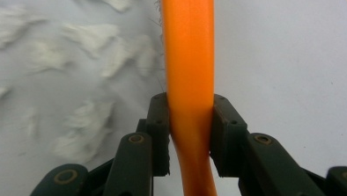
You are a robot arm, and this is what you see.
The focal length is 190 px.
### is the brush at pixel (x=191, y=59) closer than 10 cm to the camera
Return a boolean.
true

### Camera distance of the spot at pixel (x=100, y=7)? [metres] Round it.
about 0.16 m

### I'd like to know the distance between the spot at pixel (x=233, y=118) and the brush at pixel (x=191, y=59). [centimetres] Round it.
about 3 cm

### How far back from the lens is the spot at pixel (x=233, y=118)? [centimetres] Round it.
about 8 cm

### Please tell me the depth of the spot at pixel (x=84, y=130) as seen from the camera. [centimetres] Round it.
about 16 cm

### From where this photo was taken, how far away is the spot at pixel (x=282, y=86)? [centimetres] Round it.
about 19 cm

